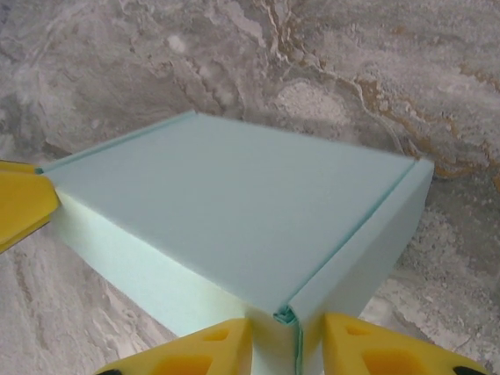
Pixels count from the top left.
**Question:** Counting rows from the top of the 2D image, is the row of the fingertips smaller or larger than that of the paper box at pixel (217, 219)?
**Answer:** Larger

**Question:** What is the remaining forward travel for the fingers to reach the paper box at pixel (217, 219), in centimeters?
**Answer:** 3.5 centimeters

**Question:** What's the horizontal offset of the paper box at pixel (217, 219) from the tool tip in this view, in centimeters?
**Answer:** Left by 2.3 centimeters

